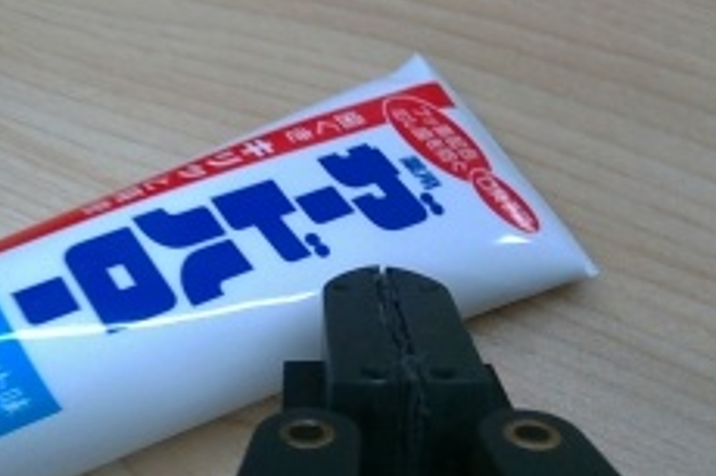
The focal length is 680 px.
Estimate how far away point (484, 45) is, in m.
0.160
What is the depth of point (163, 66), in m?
0.163
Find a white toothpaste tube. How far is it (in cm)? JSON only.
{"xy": [116, 325], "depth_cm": 10.3}
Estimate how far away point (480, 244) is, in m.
0.120
